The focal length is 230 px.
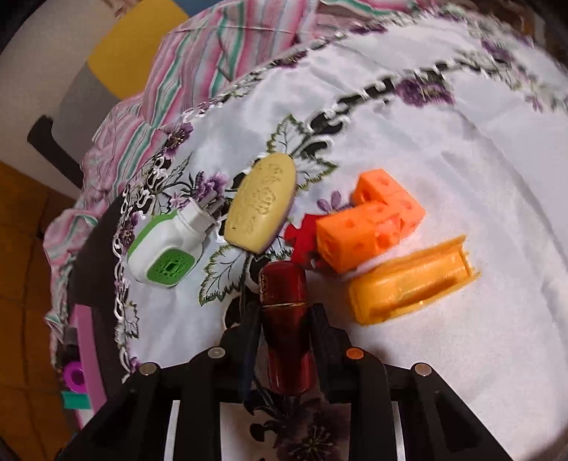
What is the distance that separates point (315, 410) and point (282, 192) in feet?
0.44

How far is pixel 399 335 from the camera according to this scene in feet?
0.33

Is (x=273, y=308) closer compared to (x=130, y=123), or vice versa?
(x=273, y=308)

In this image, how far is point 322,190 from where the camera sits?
0.15 m

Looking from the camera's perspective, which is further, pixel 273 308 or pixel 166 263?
pixel 166 263

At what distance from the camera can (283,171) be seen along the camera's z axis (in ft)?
0.49

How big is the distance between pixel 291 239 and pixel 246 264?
0.132 ft

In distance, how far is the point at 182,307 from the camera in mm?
168

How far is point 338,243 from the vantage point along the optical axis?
97mm

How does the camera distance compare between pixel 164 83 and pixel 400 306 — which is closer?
pixel 400 306

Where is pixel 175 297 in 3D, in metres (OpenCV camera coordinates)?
(-0.094, 0.056, 0.175)

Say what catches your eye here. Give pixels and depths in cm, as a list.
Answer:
- orange-yellow case [408,283]: 10.6 cm
- white embroidered cloth [471,175]: 11.0 cm
- dark red cylinder [284,287]: 11.0 cm

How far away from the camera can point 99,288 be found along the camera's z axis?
0.27 m

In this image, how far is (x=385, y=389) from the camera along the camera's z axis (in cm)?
5.3

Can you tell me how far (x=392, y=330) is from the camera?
103mm

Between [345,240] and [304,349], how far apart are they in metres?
0.06

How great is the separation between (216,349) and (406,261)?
96 mm

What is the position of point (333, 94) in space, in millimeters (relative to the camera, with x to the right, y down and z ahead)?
(47, -134, 191)
